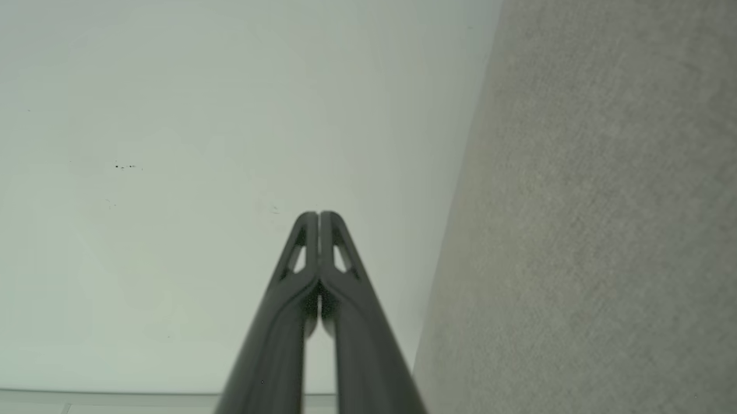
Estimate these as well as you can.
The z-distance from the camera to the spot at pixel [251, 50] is 51.2 cm.
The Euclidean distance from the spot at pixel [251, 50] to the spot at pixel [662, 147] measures 48.7 cm.
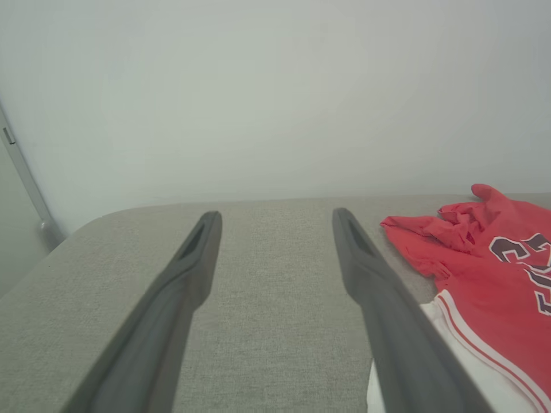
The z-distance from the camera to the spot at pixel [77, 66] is 54.1 cm.
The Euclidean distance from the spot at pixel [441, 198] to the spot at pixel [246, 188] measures 40.6 cm.
